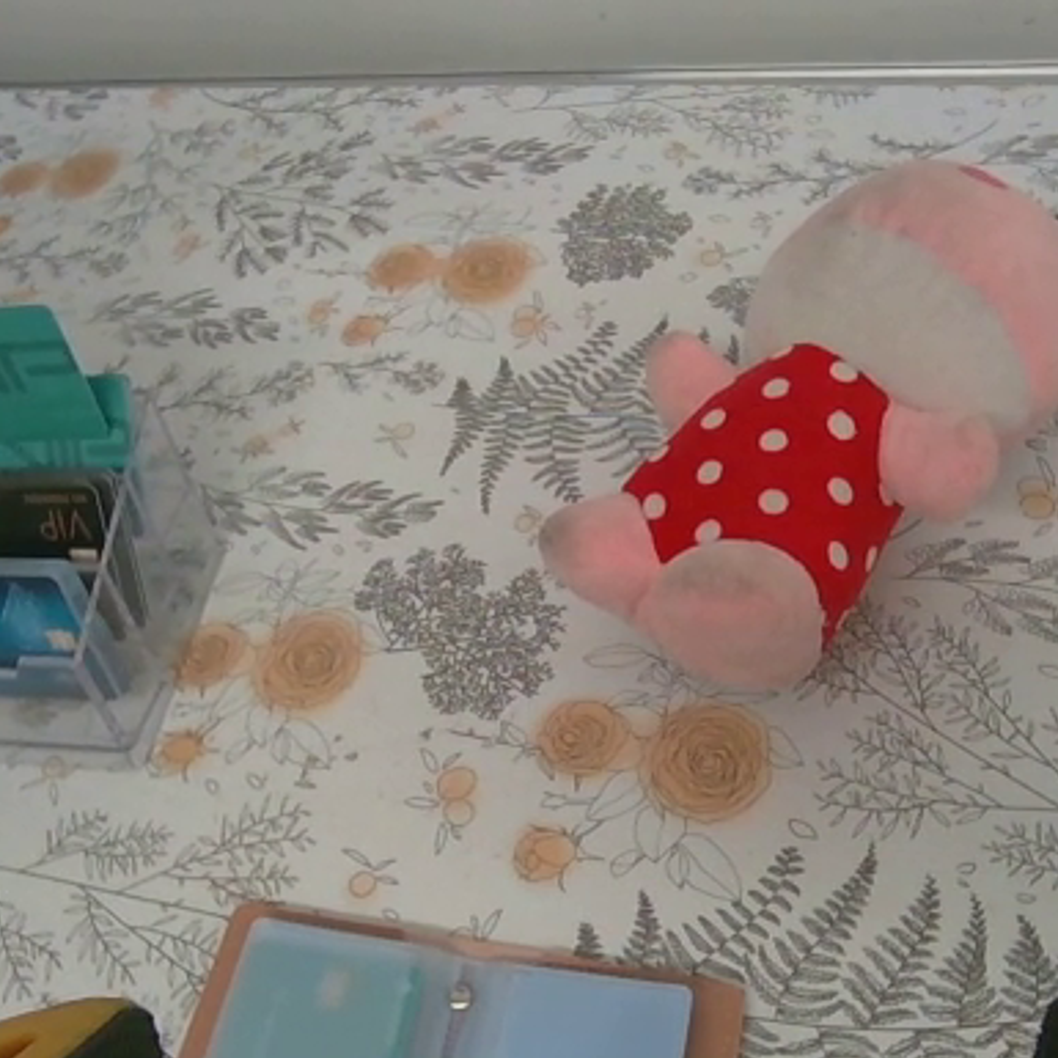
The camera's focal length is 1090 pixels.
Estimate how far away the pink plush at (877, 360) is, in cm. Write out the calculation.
Actual size ≈ 16.9 cm
Opposite edges: (624, 618), (1035, 201)
Size in pixels = √((1035 - 624)² + (618 - 201)²) = 585 px
Depth = focal length × actual size / size in pixels = 1090 × 16.9 / 585 = 31.5 cm
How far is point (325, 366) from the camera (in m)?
0.457
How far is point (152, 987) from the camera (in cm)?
33.4
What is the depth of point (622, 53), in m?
0.563
